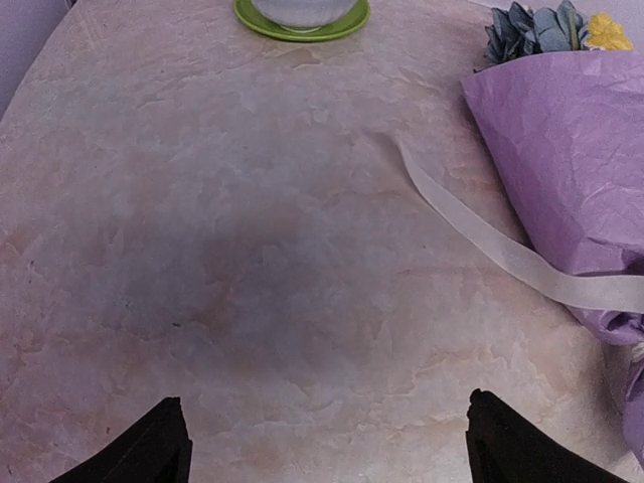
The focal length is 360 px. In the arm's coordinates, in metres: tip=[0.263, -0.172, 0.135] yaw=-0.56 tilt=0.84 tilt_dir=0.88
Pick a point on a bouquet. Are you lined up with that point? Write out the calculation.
Bouquet: pixel (574, 151)
Going straight down, the gripper lands at: (297, 395)
Gap right in the image ≈ 0.170 m
Gap up in the image ≈ 0.134 m
Image right, in the arm's axes = (cos(yaw), sin(yaw)) = (cos(-0.56), sin(-0.56)) = (0.847, -0.531)
Image up, in the arm's axes = (-sin(yaw), cos(yaw)) = (0.531, 0.847)
Move = gap right * image right + gap up * image up = 0.170 * (0.847, -0.531) + 0.134 * (0.531, 0.847) = (0.215, 0.023) m
Target = tip + move = (0.263, -0.172) + (0.215, 0.023) = (0.478, -0.149) m
Distance to move = sqrt(0.215^2 + 0.023^2) = 0.216 m
Lined up (within 0.02 m)? 0.216 >= 0.02, so no
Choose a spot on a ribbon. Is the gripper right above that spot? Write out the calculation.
Ribbon: pixel (483, 236)
Going straight down, the gripper lands at: (297, 395)
Gap right in the image ≈ 0.148 m
Gap up in the image ≈ 0.113 m
Image right, in the arm's axes = (cos(yaw), sin(yaw)) = (cos(-0.56), sin(-0.56)) = (0.847, -0.531)
Image up, in the arm's axes = (-sin(yaw), cos(yaw)) = (0.531, 0.847)
Move = gap right * image right + gap up * image up = 0.148 * (0.847, -0.531) + 0.113 * (0.531, 0.847) = (0.185, 0.017) m
Target = tip + move = (0.263, -0.172) + (0.185, 0.017) = (0.448, -0.155) m
Distance to move = sqrt(0.185^2 + 0.017^2) = 0.186 m
Lined up (within 0.02 m)? 0.186 >= 0.02, so no
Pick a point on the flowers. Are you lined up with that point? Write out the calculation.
Flowers: pixel (533, 30)
Going straight down, the gripper lands at: (297, 395)
Gap right in the image ≈ 0.174 m
Gap up in the image ≈ 0.245 m
Image right, in the arm's axes = (cos(yaw), sin(yaw)) = (cos(-0.56), sin(-0.56)) = (0.847, -0.531)
Image up, in the arm's axes = (-sin(yaw), cos(yaw)) = (0.531, 0.847)
Move = gap right * image right + gap up * image up = 0.174 * (0.847, -0.531) + 0.245 * (0.531, 0.847) = (0.277, 0.115) m
Target = tip + move = (0.263, -0.172) + (0.277, 0.115) = (0.540, -0.057) m
Distance to move = sqrt(0.277^2 + 0.115^2) = 0.300 m
Lined up (within 0.02 m)? 0.300 >= 0.02, so no
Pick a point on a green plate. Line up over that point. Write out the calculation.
Green plate: pixel (347, 22)
Going straight down, the gripper lands at: (297, 395)
Gap right in the image ≈ 0.046 m
Gap up in the image ≈ 0.343 m
Image right, in the arm's axes = (cos(yaw), sin(yaw)) = (cos(-0.56), sin(-0.56)) = (0.847, -0.531)
Image up, in the arm's axes = (-sin(yaw), cos(yaw)) = (0.531, 0.847)
Move = gap right * image right + gap up * image up = 0.046 * (0.847, -0.531) + 0.343 * (0.531, 0.847) = (0.221, 0.266) m
Target = tip + move = (0.263, -0.172) + (0.221, 0.266) = (0.484, 0.094) m
Distance to move = sqrt(0.221^2 + 0.266^2) = 0.346 m
Lined up before the move (within 0.02 m)? 0.346 >= 0.02, so no
